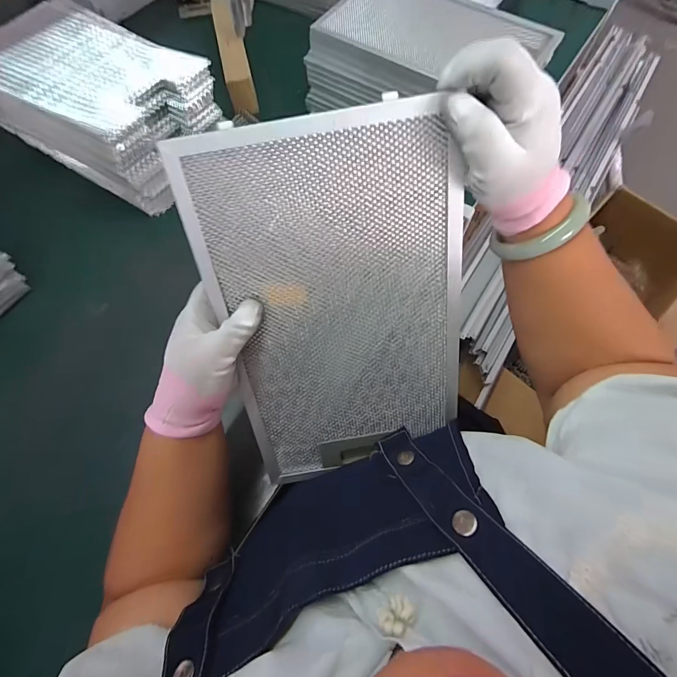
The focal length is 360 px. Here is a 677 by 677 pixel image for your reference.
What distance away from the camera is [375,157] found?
0.25m

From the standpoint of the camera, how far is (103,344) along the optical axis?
1.910 ft

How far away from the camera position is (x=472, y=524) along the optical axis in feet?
0.71

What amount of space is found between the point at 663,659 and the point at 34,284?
73.4cm

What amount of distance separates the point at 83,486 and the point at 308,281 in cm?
52.1

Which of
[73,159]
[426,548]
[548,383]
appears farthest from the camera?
[73,159]

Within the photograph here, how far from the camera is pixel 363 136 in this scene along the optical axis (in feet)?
0.81

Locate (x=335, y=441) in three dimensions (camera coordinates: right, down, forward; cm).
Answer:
(-0.3, 10.8, 38.0)

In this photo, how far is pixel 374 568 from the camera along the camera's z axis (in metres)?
0.22

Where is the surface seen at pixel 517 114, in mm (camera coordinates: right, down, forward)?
(108, -135, 219)

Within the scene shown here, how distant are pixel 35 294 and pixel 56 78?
12.32 inches

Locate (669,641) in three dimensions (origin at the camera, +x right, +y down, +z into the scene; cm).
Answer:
(12.5, 11.4, 13.7)

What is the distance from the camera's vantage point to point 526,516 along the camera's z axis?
20.4cm

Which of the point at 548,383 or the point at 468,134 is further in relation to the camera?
the point at 548,383

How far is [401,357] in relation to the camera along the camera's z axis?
0.33m

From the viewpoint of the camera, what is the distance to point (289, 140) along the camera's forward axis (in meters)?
0.25

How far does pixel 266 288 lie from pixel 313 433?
16.1cm

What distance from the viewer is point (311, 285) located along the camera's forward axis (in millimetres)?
296

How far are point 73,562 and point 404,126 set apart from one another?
696 mm

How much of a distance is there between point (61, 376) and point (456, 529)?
0.59 metres

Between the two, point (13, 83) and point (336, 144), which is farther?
point (13, 83)

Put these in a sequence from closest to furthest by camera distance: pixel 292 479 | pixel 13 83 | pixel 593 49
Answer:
pixel 292 479 → pixel 13 83 → pixel 593 49

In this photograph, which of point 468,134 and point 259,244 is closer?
point 468,134
